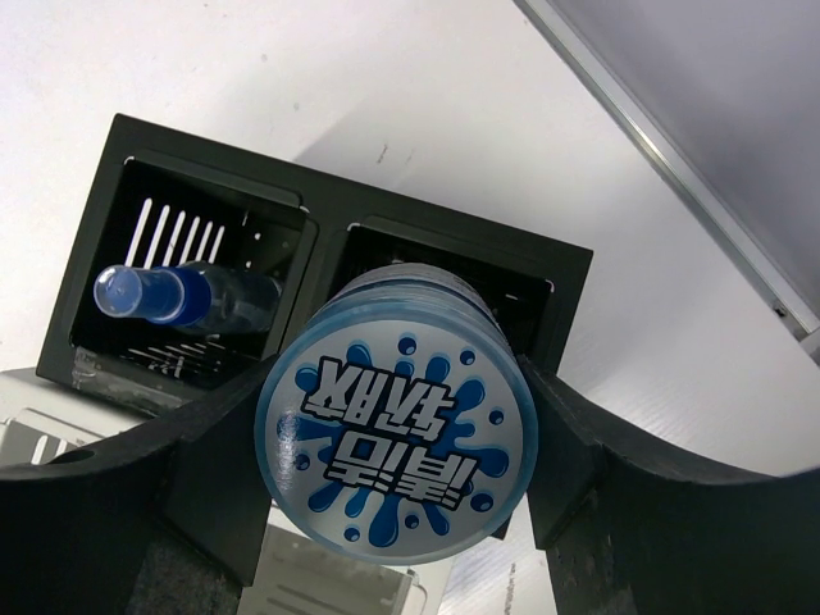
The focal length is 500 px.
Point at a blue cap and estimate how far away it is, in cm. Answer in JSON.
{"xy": [163, 295], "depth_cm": 17.2}
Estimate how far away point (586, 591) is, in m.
0.08
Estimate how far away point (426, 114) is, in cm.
31.2
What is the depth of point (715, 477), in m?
0.06
